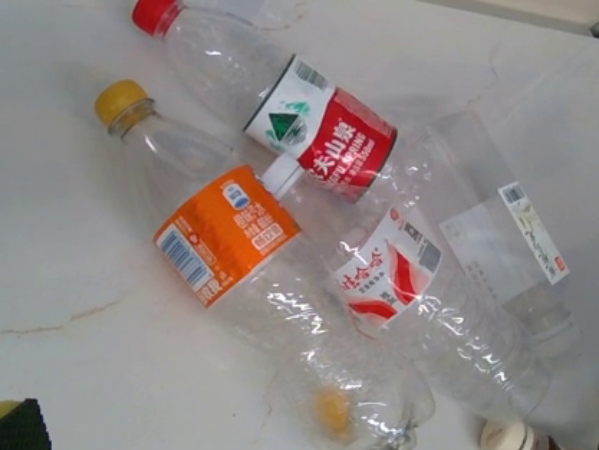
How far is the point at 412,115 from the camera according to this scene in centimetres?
48.7

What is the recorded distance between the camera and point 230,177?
302 mm

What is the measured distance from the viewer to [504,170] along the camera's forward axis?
43.8 cm

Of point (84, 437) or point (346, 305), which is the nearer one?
point (84, 437)

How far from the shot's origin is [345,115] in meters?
0.378

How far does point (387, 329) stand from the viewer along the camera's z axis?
1.156 feet

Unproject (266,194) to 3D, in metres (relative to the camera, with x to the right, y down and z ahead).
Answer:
(-0.018, -0.017, 0.313)

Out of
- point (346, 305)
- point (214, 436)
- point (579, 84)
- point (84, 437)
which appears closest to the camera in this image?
point (84, 437)

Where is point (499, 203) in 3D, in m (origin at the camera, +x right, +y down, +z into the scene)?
(0.150, -0.016, 0.420)

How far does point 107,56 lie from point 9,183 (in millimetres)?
113

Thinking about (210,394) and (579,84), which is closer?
(210,394)

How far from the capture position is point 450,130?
446 millimetres

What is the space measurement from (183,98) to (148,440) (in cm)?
22.1

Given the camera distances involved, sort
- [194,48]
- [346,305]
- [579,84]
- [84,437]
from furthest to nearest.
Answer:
[579,84], [194,48], [346,305], [84,437]

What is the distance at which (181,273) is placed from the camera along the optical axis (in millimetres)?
309

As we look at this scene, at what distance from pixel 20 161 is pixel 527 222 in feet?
1.140

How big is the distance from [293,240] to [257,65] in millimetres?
124

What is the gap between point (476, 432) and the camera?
0.388m

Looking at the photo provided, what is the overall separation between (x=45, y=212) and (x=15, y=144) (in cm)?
4.5

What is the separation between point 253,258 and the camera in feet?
0.956

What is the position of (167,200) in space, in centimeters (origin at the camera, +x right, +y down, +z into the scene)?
(-7.0, -1.3, 30.3)

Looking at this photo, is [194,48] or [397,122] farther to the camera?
[397,122]

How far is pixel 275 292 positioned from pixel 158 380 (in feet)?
0.271
